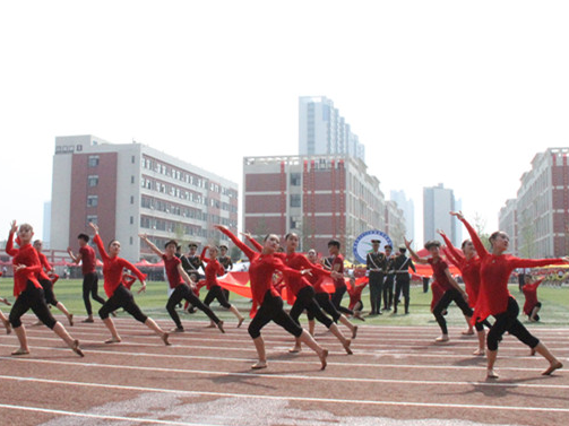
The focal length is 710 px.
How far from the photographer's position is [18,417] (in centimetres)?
644

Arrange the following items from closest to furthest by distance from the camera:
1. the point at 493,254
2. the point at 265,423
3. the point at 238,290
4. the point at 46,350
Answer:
1. the point at 265,423
2. the point at 493,254
3. the point at 46,350
4. the point at 238,290

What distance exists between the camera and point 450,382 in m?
8.97

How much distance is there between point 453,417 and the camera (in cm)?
692

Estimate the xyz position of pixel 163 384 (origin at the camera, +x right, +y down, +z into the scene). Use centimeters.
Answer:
(-143, 203, 836)

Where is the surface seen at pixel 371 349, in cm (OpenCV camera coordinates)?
(146, 231, 1229)

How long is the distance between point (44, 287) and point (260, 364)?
211 inches

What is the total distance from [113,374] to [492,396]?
4523 millimetres

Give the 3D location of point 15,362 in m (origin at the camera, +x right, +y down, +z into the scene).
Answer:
(-3.79, 2.11, 9.81)

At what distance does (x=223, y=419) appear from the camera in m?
6.62

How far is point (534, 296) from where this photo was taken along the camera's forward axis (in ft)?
60.9

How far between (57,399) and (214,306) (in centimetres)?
1655

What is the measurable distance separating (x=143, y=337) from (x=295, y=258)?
4.25m

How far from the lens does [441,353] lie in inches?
475

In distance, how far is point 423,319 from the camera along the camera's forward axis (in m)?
20.1

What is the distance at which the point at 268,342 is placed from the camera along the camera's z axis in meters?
13.4

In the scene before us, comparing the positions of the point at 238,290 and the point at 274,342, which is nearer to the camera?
the point at 274,342

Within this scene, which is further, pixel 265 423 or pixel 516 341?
pixel 516 341

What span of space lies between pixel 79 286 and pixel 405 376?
143 feet

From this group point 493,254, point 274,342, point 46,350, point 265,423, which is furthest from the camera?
point 274,342

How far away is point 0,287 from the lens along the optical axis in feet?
143

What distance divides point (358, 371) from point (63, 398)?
4044mm
